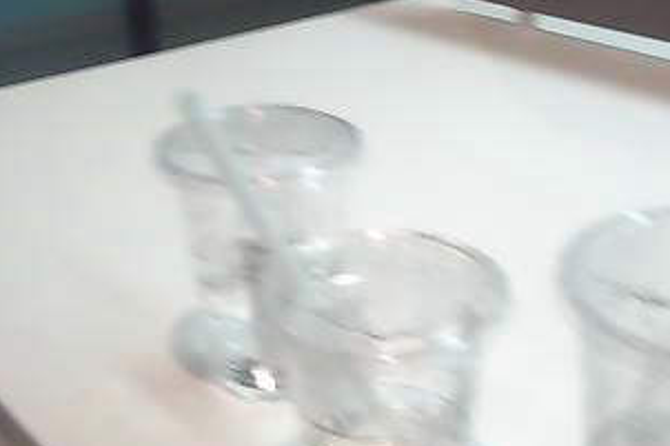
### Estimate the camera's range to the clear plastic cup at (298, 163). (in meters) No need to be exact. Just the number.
0.44

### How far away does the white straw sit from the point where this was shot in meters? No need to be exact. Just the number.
0.46

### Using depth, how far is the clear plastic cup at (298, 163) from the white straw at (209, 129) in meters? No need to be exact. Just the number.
0.05

